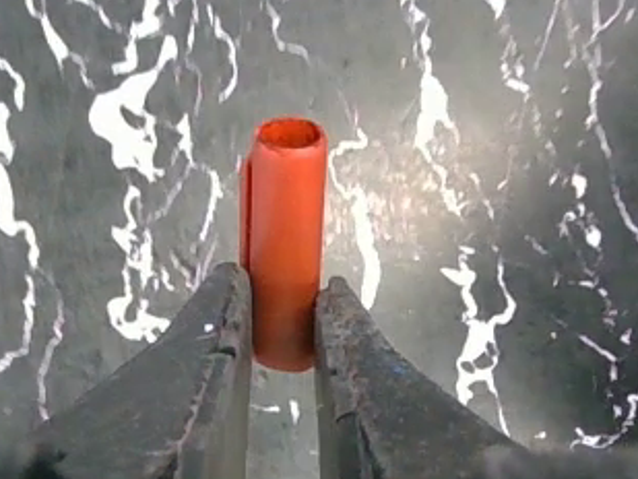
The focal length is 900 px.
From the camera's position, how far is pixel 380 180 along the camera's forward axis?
1.188 feet

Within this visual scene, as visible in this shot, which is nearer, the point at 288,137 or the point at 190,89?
the point at 288,137

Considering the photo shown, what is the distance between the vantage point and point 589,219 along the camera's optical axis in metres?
0.366

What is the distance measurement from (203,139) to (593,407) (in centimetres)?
18.9

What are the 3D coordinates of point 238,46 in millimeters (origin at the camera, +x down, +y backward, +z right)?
(-80, -363, -33)

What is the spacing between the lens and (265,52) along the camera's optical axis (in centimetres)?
36.4

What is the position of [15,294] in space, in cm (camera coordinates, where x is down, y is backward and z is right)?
(2.1, -35.0, -12.0)

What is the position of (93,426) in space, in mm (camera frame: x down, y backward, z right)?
(17, -82, -21)

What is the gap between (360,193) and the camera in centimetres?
36.1

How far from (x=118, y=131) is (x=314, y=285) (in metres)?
0.240

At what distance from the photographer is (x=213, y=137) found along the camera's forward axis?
360 millimetres

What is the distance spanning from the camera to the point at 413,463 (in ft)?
0.240

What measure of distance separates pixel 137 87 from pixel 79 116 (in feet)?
0.086

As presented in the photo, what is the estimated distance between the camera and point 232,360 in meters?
0.105

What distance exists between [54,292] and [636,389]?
0.768 feet

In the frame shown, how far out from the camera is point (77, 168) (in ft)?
1.167

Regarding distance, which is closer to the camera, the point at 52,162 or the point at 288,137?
the point at 288,137

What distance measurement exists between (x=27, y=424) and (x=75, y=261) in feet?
0.214

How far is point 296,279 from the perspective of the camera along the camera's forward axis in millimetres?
135

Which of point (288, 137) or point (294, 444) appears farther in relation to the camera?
point (294, 444)
